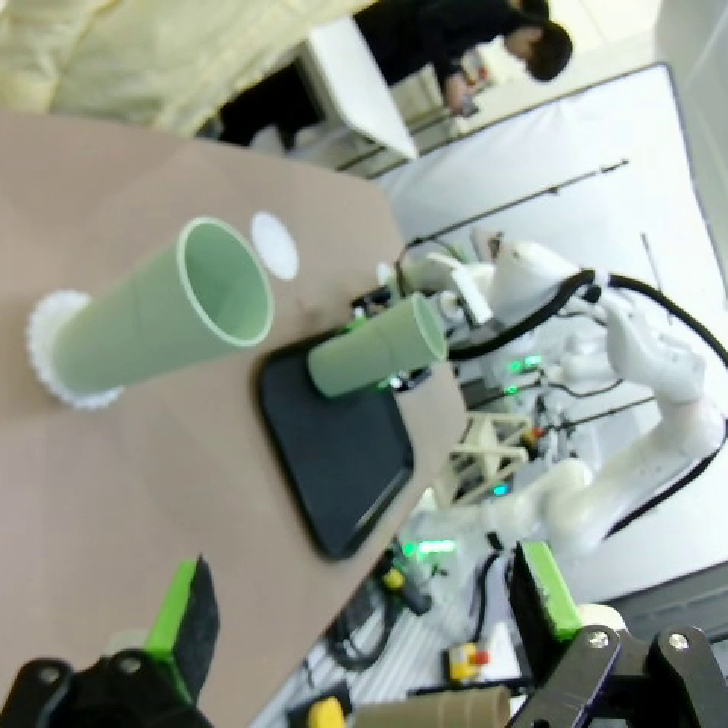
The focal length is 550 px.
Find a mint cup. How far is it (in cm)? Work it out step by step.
Position in the image: (150, 342)
Opposite edges: (126, 277), (195, 363)
Apparent span = √((195 − 126)² + (363 − 277)²) = 110 px
Real span ≈ 7.2 cm
Distance from the camera = focal length × real span ÷ apparent span = 550 × 7.2 ÷ 110 = 36.0 cm
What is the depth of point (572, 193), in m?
2.831
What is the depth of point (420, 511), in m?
1.196
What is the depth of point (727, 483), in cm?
273.0
